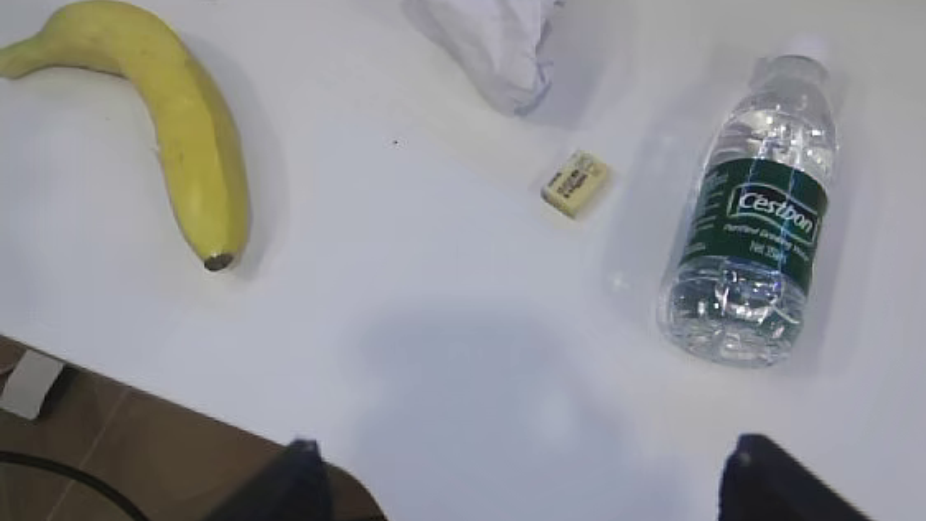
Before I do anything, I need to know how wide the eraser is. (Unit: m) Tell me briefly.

Measured across, the eraser comes to 0.035 m.

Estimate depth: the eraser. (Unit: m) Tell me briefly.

Looking through the camera, the eraser is about 0.418 m away.

